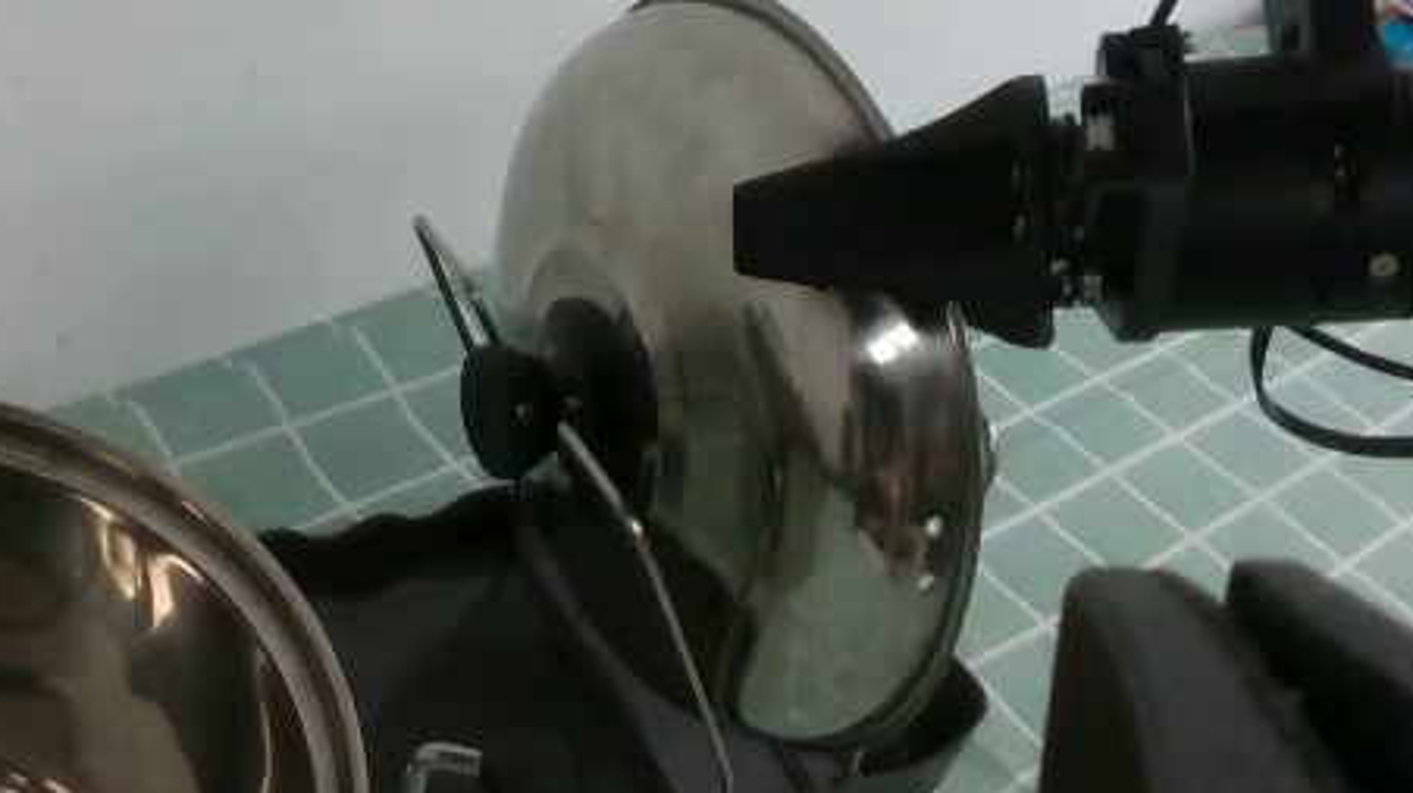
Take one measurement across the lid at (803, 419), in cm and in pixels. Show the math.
Actual size: about 18.0 cm
Opposite edges: (593, 39), (942, 670)
Apparent size = sqrt((942 - 593)^2 + (670 - 39)^2) = 721 px
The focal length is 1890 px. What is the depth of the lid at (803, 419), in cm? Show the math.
Distance = focal length * actual size / apparent size = 1890 * 18.0 / 721 = 47.2 cm
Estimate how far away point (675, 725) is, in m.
0.590
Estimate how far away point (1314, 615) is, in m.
0.102
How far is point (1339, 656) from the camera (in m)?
0.097
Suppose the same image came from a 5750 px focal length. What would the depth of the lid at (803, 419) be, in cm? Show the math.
Distance = focal length * actual size / apparent size = 5750 * 18.0 / 721 = 143.6 cm
